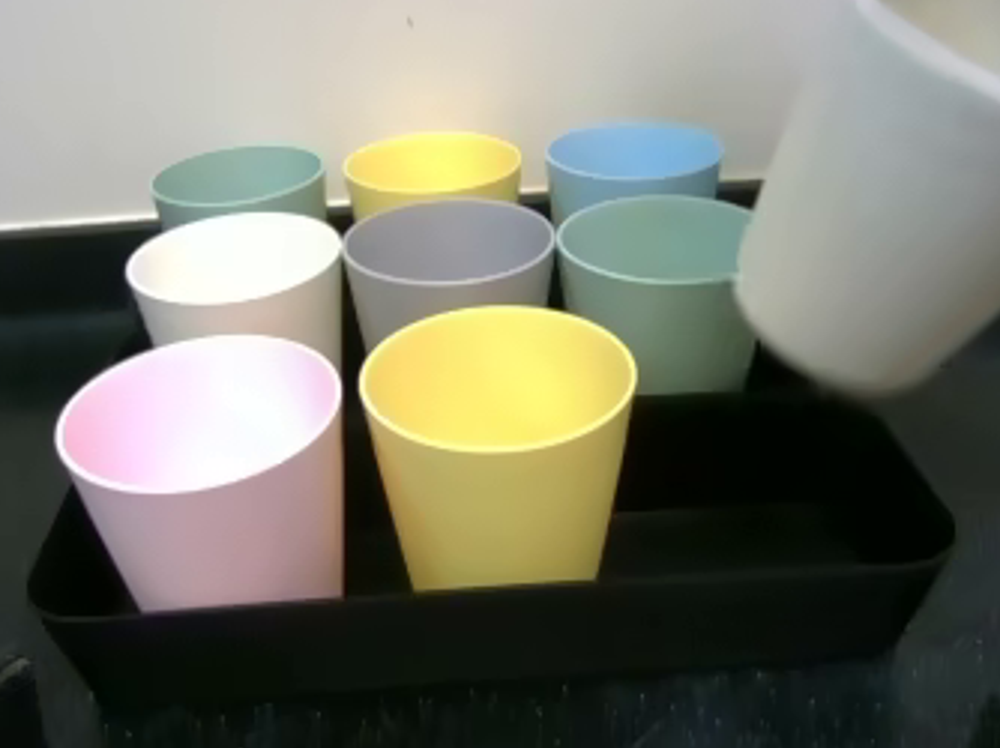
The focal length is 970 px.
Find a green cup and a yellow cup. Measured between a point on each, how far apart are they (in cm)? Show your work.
Green cup: pixel (648, 246), depth ≈ 41.0 cm
Yellow cup: pixel (495, 384), depth ≈ 32.8 cm
Offset across the image ≈ 9.2 cm
Depth offset = 41.0 - 32.8 = 8.2 cm
Straight-line distance = √(offset across the image² + depth offset²) = √(9.2² + 8.2²) = 12.3 cm
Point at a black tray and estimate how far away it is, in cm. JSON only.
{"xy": [782, 522], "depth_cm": 35.7}
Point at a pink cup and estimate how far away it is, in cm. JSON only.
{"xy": [223, 516], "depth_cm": 25.0}
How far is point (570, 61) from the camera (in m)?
0.504
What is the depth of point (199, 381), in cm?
30.9
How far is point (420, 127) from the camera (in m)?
0.523
